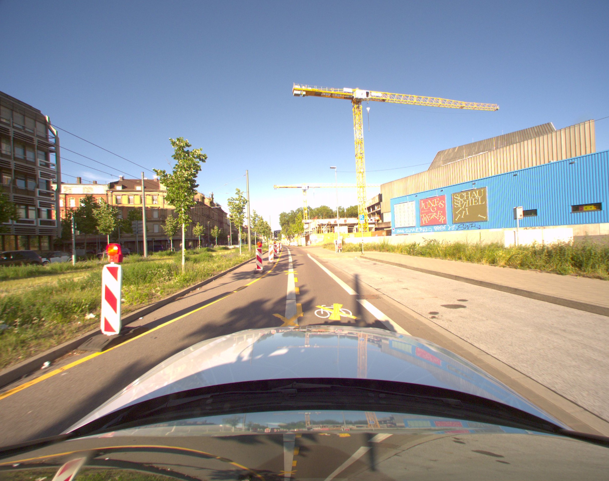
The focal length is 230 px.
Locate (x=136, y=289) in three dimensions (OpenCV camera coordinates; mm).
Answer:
(-5190, 1512, 6871)

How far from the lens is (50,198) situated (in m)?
32.4

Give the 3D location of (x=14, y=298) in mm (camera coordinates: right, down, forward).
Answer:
(-6138, 1222, 4760)

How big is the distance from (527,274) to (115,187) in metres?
79.3

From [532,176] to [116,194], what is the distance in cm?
8269

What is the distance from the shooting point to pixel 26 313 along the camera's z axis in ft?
14.3

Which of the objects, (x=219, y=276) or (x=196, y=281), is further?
(x=219, y=276)

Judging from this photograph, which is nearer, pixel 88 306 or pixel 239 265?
pixel 88 306

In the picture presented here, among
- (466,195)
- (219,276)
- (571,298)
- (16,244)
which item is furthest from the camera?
(16,244)

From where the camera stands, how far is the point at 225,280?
875 centimetres

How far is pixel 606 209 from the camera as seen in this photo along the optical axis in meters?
21.2

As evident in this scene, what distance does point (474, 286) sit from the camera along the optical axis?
646 centimetres

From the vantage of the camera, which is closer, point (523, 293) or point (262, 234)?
point (523, 293)

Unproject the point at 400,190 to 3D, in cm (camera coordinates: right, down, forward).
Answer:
(2601, -1362, 6471)

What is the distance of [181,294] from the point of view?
6.50 metres

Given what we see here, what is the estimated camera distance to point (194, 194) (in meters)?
9.89

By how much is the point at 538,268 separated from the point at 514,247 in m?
1.67

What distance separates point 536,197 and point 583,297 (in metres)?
29.4

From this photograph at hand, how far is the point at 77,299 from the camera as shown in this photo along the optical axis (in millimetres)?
4846

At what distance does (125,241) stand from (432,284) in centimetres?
7186

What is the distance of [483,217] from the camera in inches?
1176

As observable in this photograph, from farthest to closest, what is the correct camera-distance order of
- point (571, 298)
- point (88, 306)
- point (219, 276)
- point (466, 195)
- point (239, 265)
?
1. point (466, 195)
2. point (239, 265)
3. point (219, 276)
4. point (88, 306)
5. point (571, 298)

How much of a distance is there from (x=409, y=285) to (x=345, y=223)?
2597 inches
